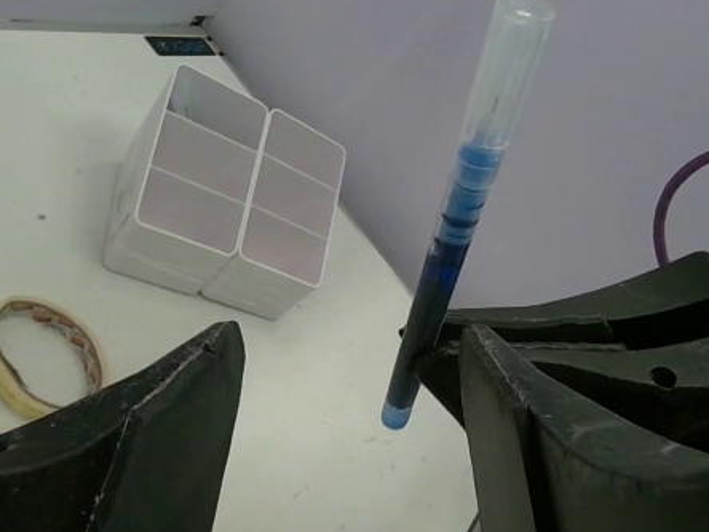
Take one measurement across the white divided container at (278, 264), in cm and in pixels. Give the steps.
Real size ≈ 19.5 cm
Edge pixels: (251, 312), (319, 134)
Size in pixels = √((319 - 251)² + (312 - 134)²) = 191 px
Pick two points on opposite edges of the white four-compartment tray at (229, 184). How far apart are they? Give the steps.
Real size ≈ 19.1 cm
Edge pixels: (199, 292), (258, 103)
Size in pixels = √((258 - 199)² + (292 - 103)²) = 198 px
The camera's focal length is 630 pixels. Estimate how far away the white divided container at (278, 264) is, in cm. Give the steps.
Depth = focal length × real size / size in pixels = 630 × 19.5 / 191 = 64.3 cm
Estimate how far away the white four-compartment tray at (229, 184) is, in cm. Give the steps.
Depth = focal length × real size / size in pixels = 630 × 19.1 / 198 = 60.8 cm
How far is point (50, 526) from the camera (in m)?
0.06
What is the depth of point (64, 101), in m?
0.63
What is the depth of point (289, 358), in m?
0.64
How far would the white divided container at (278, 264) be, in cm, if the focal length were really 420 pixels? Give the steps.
Depth = focal length × real size / size in pixels = 420 × 19.5 / 191 = 42.9 cm
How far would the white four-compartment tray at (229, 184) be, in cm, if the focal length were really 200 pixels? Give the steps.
Depth = focal length × real size / size in pixels = 200 × 19.1 / 198 = 19.3 cm
